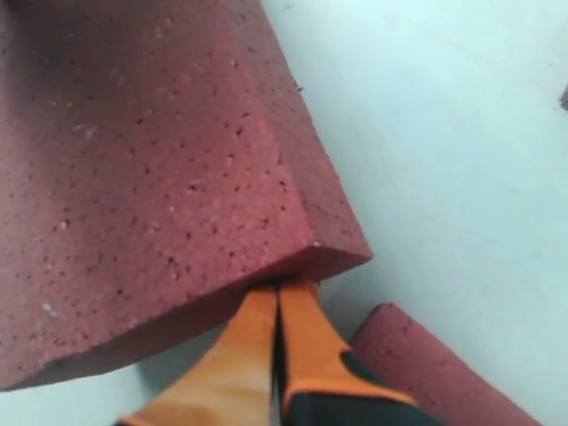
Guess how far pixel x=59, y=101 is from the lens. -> About 14.0 cm
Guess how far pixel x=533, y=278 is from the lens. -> About 14.7 cm
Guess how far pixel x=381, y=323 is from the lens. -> About 14.0 cm
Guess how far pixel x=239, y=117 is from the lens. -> About 11.3 cm
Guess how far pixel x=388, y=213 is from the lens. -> About 16.3 cm
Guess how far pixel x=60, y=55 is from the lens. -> About 14.4 cm
